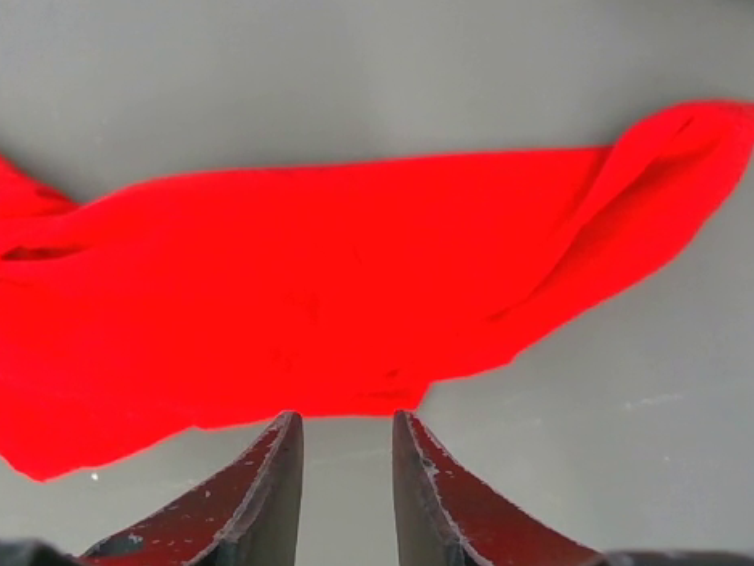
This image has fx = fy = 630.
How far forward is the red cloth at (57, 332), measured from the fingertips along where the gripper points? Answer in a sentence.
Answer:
To be level with the red cloth, the gripper must still advance 10.5 cm.
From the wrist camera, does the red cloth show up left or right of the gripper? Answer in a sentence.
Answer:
Relative to the gripper, the red cloth is on the left.
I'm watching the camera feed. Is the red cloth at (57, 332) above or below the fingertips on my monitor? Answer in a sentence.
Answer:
The red cloth at (57, 332) appears above the fingertips in the picture.
